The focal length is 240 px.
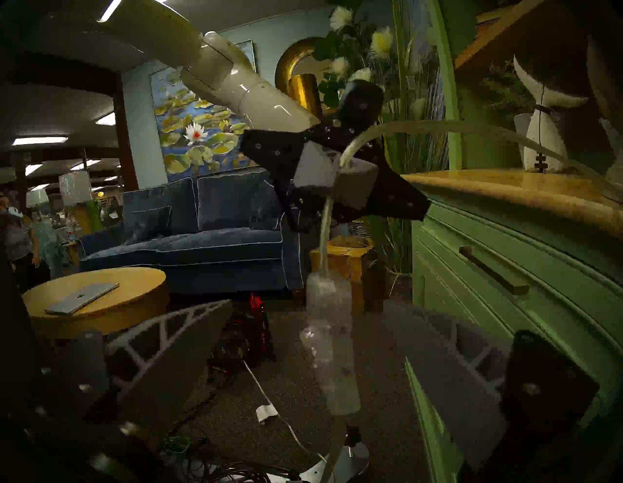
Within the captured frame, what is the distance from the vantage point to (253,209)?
1.83 metres

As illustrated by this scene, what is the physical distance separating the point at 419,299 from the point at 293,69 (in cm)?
221.8

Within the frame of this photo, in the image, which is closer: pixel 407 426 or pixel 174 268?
pixel 407 426

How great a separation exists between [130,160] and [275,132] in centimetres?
324.5

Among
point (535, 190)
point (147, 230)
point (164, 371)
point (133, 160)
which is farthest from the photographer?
point (133, 160)

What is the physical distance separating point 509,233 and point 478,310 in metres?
0.16

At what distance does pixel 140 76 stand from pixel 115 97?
40.4 cm

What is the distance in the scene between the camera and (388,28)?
750 mm

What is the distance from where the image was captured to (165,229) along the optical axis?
6.690ft

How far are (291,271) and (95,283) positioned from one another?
42.77 inches

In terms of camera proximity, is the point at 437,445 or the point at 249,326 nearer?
the point at 437,445

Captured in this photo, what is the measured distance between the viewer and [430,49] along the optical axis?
102.3 centimetres

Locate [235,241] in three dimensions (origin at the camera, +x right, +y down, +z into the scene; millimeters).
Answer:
(-467, 10, 1525)

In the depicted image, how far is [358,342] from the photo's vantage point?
112.9 cm

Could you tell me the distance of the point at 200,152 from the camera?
237.5 cm

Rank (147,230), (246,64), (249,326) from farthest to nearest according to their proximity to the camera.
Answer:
(147,230) → (249,326) → (246,64)

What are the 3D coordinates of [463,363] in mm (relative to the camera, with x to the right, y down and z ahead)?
(46, 37, 63)

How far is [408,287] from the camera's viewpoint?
1.32 meters

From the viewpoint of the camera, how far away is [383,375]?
0.92 m

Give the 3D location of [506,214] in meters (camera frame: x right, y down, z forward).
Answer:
(0.257, -0.032, 0.274)

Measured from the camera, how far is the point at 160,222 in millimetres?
2017

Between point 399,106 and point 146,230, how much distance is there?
2160mm

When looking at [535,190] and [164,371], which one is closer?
[164,371]
